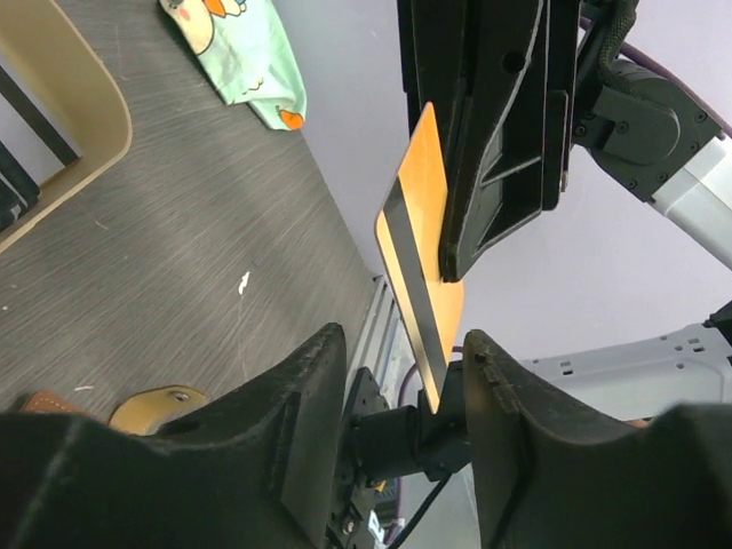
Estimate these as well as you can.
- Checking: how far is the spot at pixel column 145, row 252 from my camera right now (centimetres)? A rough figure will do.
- 32 cm
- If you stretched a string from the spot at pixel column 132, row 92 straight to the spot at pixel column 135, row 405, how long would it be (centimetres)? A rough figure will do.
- 22 cm
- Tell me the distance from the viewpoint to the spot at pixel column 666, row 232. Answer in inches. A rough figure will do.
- 25 in
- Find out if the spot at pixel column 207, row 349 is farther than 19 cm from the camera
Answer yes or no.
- yes
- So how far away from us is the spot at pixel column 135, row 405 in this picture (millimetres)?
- 266 mm
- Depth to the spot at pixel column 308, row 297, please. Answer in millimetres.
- 503 mm
